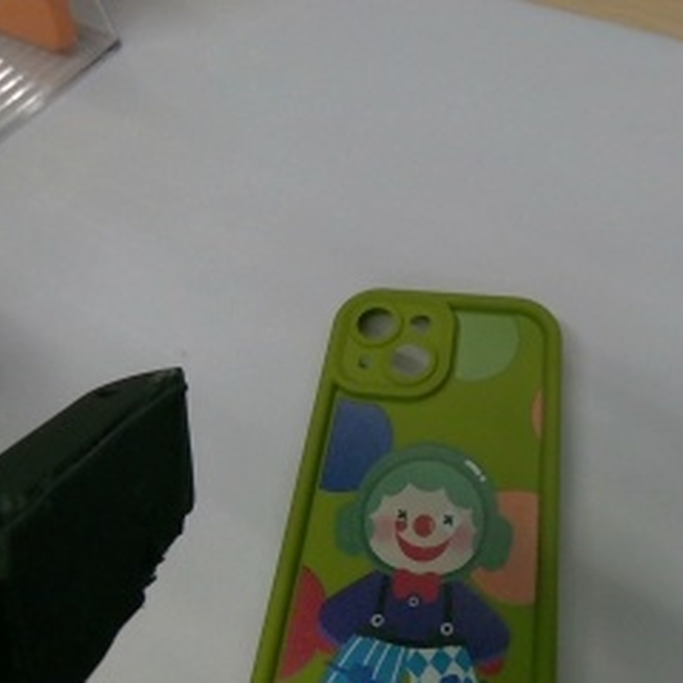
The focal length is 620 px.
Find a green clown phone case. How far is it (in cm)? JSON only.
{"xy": [414, 576], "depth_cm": 16.4}
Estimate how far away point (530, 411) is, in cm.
18.8
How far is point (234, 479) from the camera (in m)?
0.19
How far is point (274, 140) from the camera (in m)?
0.27
